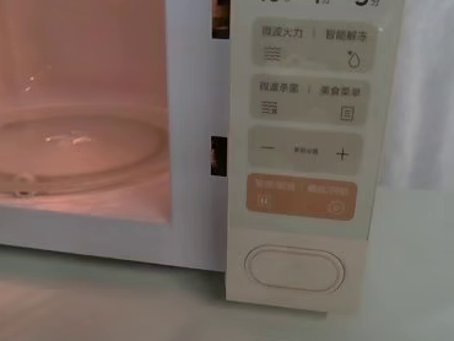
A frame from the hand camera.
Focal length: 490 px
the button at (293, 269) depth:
28 cm
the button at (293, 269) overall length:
6 cm
